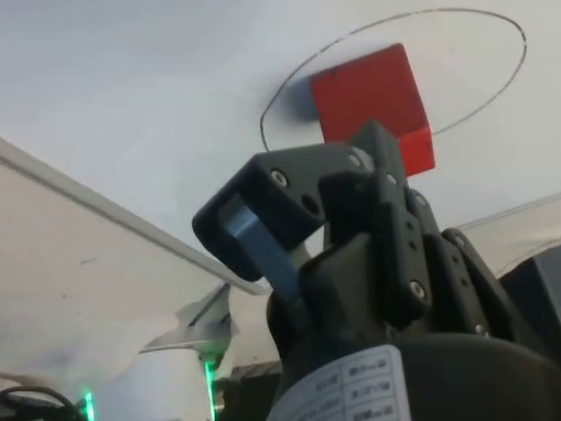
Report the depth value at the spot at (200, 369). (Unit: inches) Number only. 32.1
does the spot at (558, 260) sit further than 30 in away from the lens yes
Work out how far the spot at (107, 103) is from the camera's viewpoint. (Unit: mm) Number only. 337
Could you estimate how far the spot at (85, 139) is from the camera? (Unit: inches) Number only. 14.3
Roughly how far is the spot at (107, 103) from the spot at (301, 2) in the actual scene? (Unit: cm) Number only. 10.9
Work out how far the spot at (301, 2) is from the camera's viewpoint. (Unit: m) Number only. 0.299
